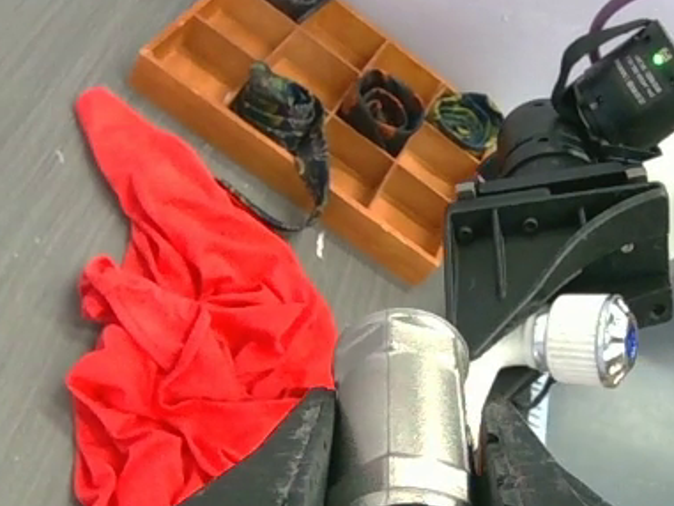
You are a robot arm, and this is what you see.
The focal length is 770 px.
Quick one: the spot at (x=260, y=213) or the grey metal fitting seen at (x=405, y=437), which is farther out from the camera? Answer: spot at (x=260, y=213)
Checking: how far is the spot at (x=57, y=246) from my camera right now? (Unit: meters) Digits only. Answer: 0.640
Estimate, in the real 3D scene, the distance from the grey metal fitting seen at (x=405, y=437) to the spot at (x=570, y=85). (Unit: meters) Digits only. Answer: 0.332
does the spot at (x=69, y=505) sit closer to the lens than the spot at (x=563, y=232) does
True or false? Answer: False.
Distance of the spot at (x=570, y=85) from the lens? (Unit: meters) Digits only. Answer: 0.404
Checking: how far is the spot at (x=62, y=453) from my camera right now? (Unit: meters) Digits only. Answer: 0.562
